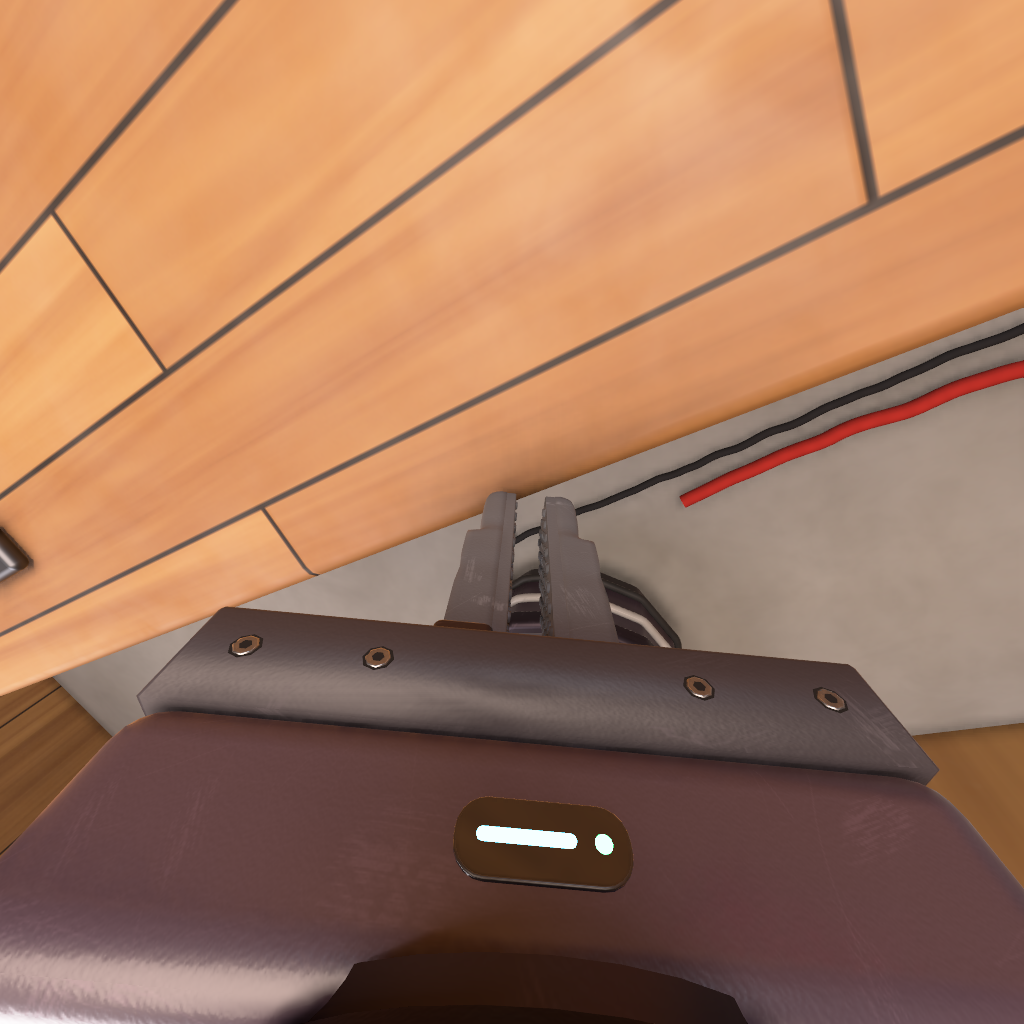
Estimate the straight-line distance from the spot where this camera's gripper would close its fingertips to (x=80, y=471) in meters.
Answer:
0.208

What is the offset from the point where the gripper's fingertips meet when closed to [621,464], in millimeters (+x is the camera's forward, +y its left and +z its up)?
(778, -227, 104)

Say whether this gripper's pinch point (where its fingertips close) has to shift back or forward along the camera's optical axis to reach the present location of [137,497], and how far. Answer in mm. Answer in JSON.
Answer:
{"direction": "forward", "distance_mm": 37}

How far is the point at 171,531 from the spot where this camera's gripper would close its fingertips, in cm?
17.0

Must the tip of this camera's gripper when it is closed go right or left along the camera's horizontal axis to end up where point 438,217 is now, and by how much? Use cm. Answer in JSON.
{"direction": "left", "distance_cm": 2.7}

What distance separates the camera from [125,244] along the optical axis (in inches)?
5.97

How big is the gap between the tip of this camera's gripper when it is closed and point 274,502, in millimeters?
108

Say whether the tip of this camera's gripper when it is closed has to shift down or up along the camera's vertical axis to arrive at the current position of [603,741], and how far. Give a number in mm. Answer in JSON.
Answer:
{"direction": "down", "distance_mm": 29}

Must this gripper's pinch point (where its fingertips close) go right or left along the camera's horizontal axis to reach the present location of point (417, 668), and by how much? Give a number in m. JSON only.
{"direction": "left", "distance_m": 0.021}

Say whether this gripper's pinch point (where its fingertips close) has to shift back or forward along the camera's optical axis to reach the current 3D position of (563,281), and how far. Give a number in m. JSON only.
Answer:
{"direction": "back", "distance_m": 0.036}

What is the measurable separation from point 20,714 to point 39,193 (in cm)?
250.4

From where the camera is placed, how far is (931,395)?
75.5 cm

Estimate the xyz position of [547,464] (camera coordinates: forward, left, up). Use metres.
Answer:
(0.152, -0.012, 0.016)

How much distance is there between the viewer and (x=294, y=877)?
0.043m

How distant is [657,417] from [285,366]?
0.130 metres

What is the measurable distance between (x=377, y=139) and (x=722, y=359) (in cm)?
11.5

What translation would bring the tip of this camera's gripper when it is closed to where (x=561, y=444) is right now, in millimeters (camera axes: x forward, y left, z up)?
(-15, -11, 25)

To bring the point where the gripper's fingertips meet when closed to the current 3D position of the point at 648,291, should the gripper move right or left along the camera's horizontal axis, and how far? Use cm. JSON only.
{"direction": "right", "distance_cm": 3.2}

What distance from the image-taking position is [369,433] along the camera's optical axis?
162 mm

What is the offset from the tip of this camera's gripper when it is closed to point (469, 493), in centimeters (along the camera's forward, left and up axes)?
(0.0, 2.2, 0.9)
